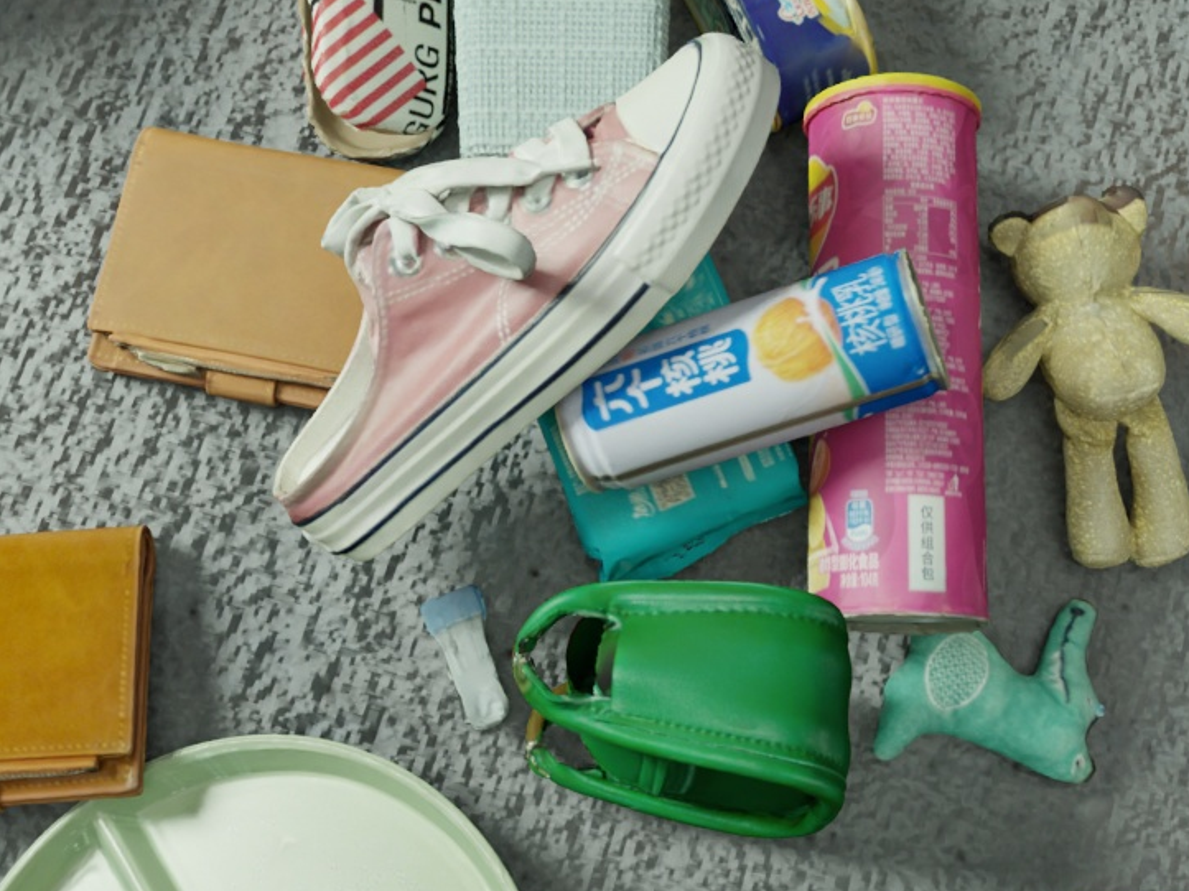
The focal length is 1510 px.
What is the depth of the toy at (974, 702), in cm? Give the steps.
Edge pixels: (879, 710), (1104, 708)
Physical span across the line of sight ≈ 9.0 cm
Apparent span = √((1104 − 879)² + (710 − 708)²) = 225 px
Distance from the camera = focal length × physical span ÷ apparent span = 1510 × 9.0 ÷ 225 = 60.4 cm
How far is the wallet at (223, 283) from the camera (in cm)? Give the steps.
Edge pixels: (102, 257), (362, 315)
Physical span across the line of sight ≈ 10.9 cm
Apparent span = √((362 − 102)² + (315 − 257)²) = 266 px
Distance from the camera = focal length × physical span ÷ apparent span = 1510 × 10.9 ÷ 266 = 61.9 cm
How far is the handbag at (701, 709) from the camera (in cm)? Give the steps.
Edge pixels: (511, 671), (850, 671)
Physical span across the line of sight ≈ 12.3 cm
Apparent span = 850 − 511 = 339 px
Distance from the camera = focal length × physical span ÷ apparent span = 1510 × 12.3 ÷ 339 = 54.8 cm
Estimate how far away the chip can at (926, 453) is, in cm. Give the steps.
Edge pixels: (898, 71), (894, 627)
Physical span across the line of sight ≈ 21.8 cm
Apparent span = √((898 − 894)² + (627 − 71)²) = 556 px
Distance from the camera = focal length × physical span ÷ apparent span = 1510 × 21.8 ÷ 556 = 59.2 cm
